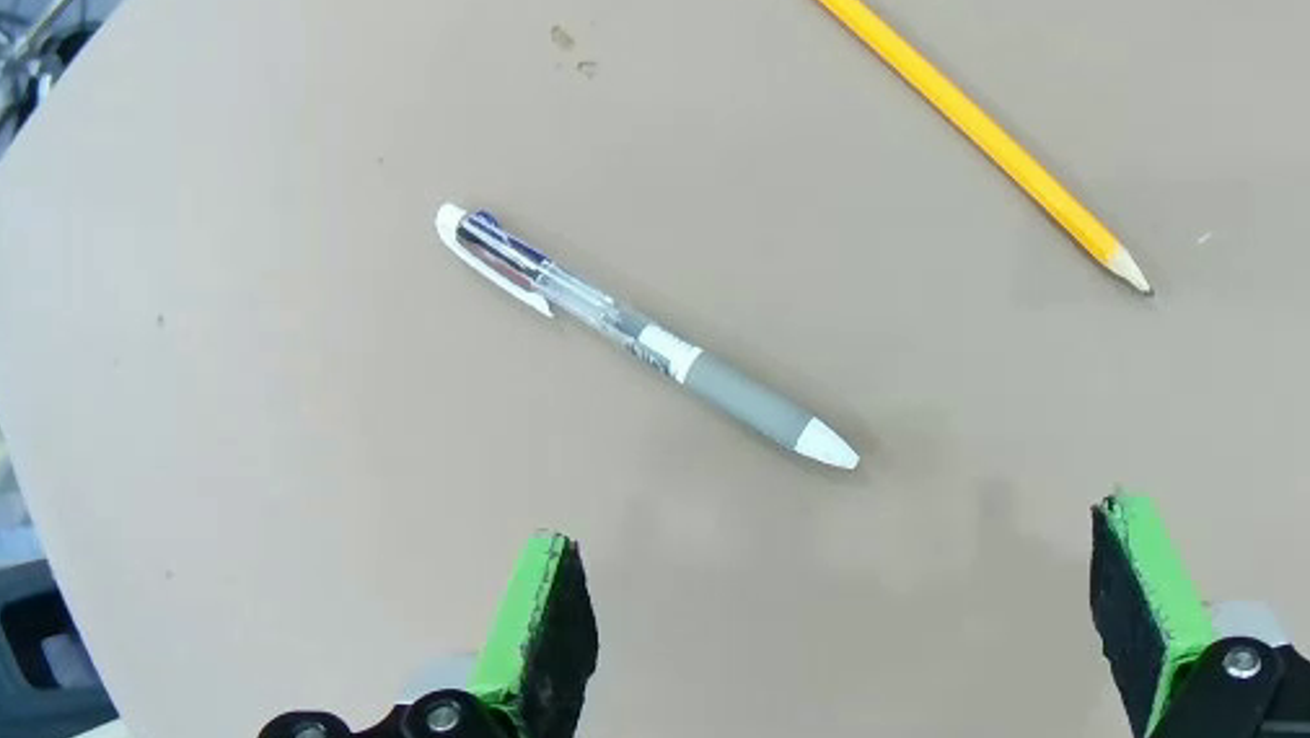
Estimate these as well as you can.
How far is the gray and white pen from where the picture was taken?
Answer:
26.6 cm
